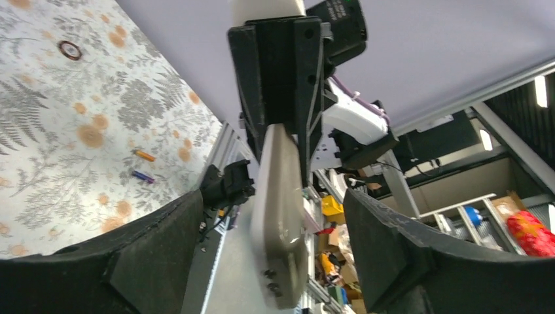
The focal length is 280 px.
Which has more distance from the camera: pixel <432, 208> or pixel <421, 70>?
pixel <432, 208>
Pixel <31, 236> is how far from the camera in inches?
14.5
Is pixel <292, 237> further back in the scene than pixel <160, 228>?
yes
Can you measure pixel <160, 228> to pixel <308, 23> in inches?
6.7
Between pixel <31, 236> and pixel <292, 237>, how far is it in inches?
16.7
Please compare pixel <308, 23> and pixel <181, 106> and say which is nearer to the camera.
pixel <308, 23>
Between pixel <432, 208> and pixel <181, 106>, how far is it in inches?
175.0
